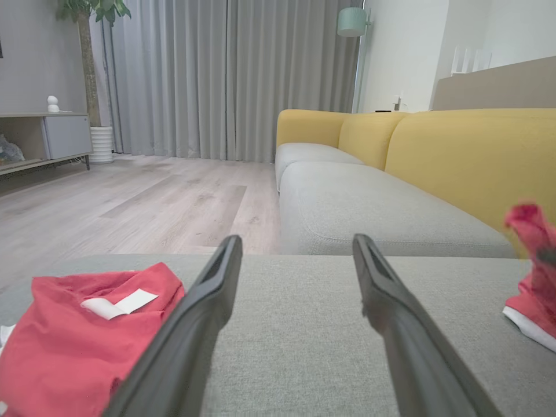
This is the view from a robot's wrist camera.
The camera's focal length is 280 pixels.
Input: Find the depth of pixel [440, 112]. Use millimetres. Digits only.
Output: 1247
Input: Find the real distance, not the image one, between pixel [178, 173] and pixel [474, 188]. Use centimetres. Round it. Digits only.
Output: 240
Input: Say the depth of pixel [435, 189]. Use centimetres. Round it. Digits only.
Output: 111
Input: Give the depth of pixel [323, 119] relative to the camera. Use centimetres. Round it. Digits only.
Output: 273
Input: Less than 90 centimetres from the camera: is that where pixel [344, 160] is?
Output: no
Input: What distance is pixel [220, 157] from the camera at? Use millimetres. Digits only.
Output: 3661
